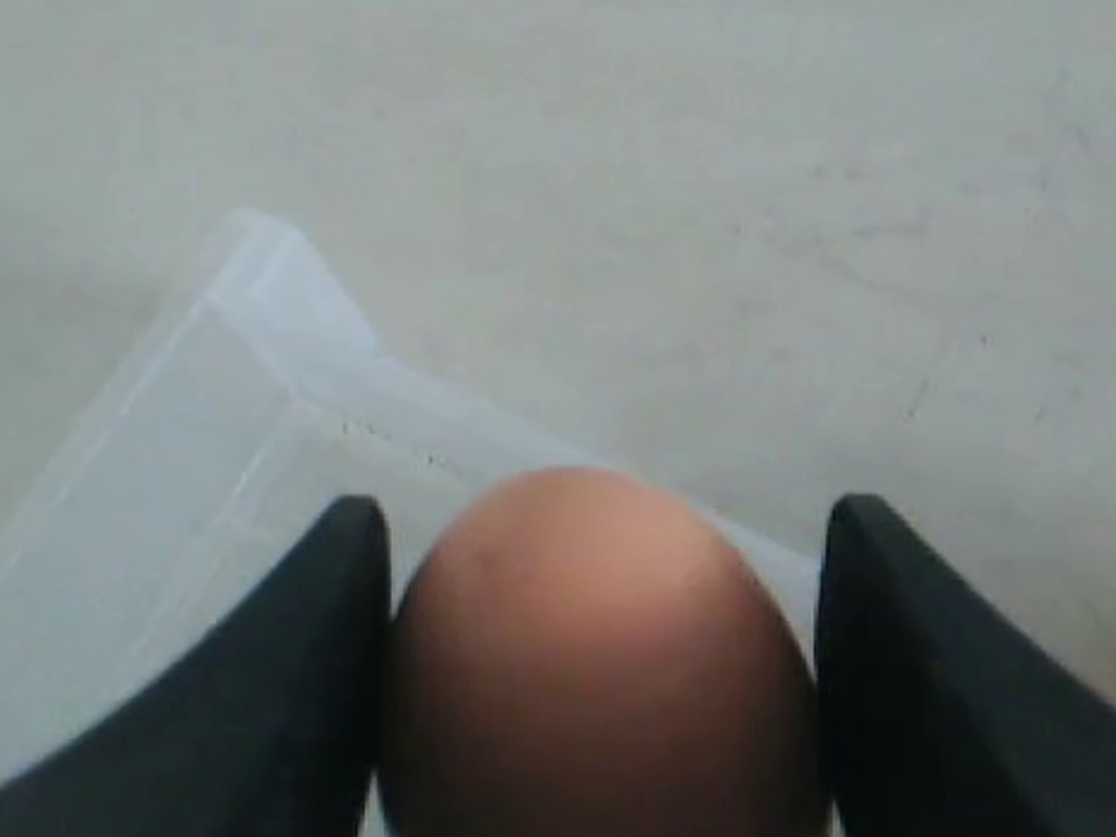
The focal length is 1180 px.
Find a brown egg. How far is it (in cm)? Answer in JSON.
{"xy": [601, 711], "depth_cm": 9.1}
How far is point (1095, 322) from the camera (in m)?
0.325
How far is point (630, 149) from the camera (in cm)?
38.4
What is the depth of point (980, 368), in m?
0.325
